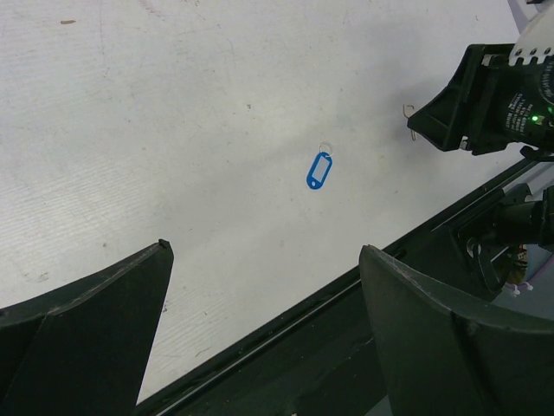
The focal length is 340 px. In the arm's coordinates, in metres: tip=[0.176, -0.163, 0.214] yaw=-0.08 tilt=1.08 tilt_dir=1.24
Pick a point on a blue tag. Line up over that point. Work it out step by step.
Blue tag: at (322, 165)
Spot straight below the gripper: (184, 255)
Gap right in the picture ≈ 0.158 m
Gap up in the picture ≈ 0.110 m
Picture right, in the arm's axes = (cos(yaw), sin(yaw)) = (cos(-0.08), sin(-0.08)) = (0.997, -0.080)
Picture up, in the arm's axes = (-sin(yaw), cos(yaw)) = (0.080, 0.997)
Move = gap right * picture right + gap up * picture up = 0.158 * (0.997, -0.080) + 0.110 * (0.080, 0.997) = (0.166, 0.097) m
New position = tip + move = (0.176, -0.163) + (0.166, 0.097) = (0.342, -0.066) m
Distance to move = sqrt(0.166^2 + 0.097^2) = 0.192 m
Lined up already (within 0.02 m)? 0.192 >= 0.02, so no
